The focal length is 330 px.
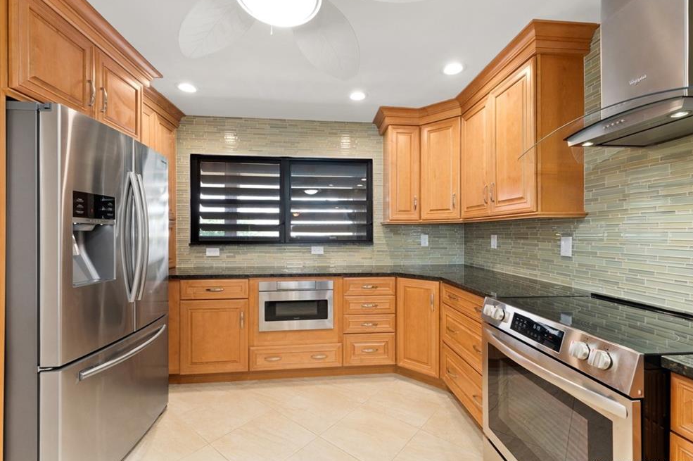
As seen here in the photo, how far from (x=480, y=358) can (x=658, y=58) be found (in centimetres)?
167

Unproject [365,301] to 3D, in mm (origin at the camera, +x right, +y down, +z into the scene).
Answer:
(168, 631, 2948)

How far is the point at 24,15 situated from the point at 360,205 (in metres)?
2.67

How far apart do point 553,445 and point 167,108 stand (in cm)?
348

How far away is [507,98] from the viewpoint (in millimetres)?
2180

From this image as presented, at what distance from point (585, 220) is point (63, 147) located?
8.85ft

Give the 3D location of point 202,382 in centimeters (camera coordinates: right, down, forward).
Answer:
(-123, 130, 284)

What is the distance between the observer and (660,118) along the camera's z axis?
116 centimetres

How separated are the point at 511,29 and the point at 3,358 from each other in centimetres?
294

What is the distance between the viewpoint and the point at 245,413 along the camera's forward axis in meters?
2.36

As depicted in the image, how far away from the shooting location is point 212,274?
2829 millimetres

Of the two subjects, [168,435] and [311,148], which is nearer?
[168,435]

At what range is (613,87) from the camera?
1.45 meters

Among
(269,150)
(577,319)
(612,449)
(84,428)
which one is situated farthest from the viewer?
(269,150)

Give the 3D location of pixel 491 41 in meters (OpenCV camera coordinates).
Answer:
(0.87, -1.14, 1.99)

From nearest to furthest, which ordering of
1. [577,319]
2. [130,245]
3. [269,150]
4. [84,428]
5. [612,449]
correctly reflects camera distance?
[612,449]
[577,319]
[84,428]
[130,245]
[269,150]

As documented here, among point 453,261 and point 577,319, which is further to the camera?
point 453,261

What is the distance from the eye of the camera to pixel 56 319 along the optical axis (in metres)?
1.42

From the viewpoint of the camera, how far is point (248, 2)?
1.05 m

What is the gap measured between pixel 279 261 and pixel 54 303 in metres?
2.04

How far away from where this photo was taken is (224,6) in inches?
46.0

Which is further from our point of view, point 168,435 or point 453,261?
point 453,261

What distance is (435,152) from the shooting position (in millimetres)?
3049
